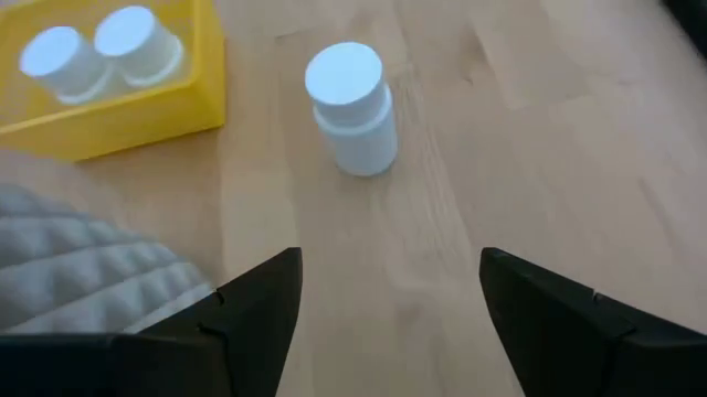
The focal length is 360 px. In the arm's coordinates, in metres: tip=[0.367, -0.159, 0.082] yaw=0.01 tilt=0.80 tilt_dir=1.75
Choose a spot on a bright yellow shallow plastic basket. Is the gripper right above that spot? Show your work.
Bright yellow shallow plastic basket: at (55, 130)
Where the gripper would land: (404, 305)
Error right in the picture ≈ -0.201 m
Error up in the picture ≈ 0.100 m
Picture right, in the arm's axes = (cos(yaw), sin(yaw)) = (cos(0.01), sin(0.01)) = (1.000, 0.010)
Picture up, in the arm's axes = (-sin(yaw), cos(yaw)) = (-0.010, 1.000)
Move = error right * picture right + error up * picture up = -0.201 * (1.000, 0.010) + 0.100 * (-0.010, 1.000) = (-0.202, 0.098) m
Goal = tip + move = (0.367, -0.159) + (-0.202, 0.098) = (0.165, -0.061) m
Length of the move = sqrt((-0.202)^2 + 0.098^2) = 0.225 m
Lined up (within 0.02 m)? 0.225 >= 0.02, so no
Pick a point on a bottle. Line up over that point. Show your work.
Bottle: at (345, 81)
Where the gripper would land: (404, 305)
Error right in the picture ≈ -0.018 m
Error up in the picture ≈ 0.088 m
Picture right, in the arm's axes = (cos(yaw), sin(yaw)) = (cos(0.01), sin(0.01)) = (1.000, 0.010)
Picture up, in the arm's axes = (-sin(yaw), cos(yaw)) = (-0.010, 1.000)
Move = error right * picture right + error up * picture up = -0.018 * (1.000, 0.010) + 0.088 * (-0.010, 1.000) = (-0.019, 0.088) m
Goal = tip + move = (0.367, -0.159) + (-0.019, 0.088) = (0.348, -0.071) m
Length of the move = sqrt((-0.019)^2 + 0.088^2) = 0.090 m
Lined up already (within 0.02 m)? 0.090 >= 0.02, so no
